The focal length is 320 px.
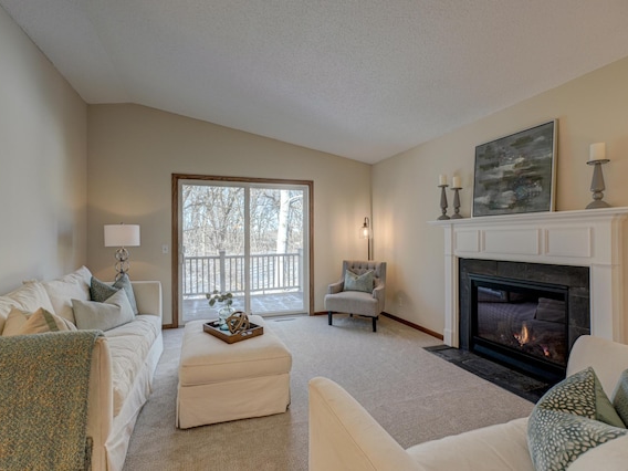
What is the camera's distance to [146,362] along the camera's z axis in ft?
7.79

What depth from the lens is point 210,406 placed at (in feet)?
6.73

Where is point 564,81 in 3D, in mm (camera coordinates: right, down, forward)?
(2001, -1236, 2620)

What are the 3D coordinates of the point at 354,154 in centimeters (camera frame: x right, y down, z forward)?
(62, -127, 497)

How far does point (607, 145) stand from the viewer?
240 centimetres

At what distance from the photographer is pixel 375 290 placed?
4216 millimetres

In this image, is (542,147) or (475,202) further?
(475,202)

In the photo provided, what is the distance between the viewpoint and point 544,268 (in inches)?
108

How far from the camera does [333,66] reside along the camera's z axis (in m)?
2.70

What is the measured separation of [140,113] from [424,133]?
3.68 metres

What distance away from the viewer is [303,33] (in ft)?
7.68

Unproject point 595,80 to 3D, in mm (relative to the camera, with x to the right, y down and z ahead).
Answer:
(2105, -1166, 2462)

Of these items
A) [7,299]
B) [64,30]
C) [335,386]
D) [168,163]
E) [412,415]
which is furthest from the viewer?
[168,163]

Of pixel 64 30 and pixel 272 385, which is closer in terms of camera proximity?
pixel 272 385

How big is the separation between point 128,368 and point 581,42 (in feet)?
11.8

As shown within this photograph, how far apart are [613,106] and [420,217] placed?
211 cm

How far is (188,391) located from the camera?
2006 millimetres

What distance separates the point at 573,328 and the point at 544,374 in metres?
0.49

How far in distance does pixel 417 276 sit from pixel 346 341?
1.33m

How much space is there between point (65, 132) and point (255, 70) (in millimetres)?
2248

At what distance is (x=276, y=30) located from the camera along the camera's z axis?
2348 millimetres

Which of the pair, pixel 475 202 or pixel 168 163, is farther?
pixel 168 163

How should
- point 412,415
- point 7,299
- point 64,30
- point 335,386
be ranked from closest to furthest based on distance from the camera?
1. point 335,386
2. point 7,299
3. point 412,415
4. point 64,30
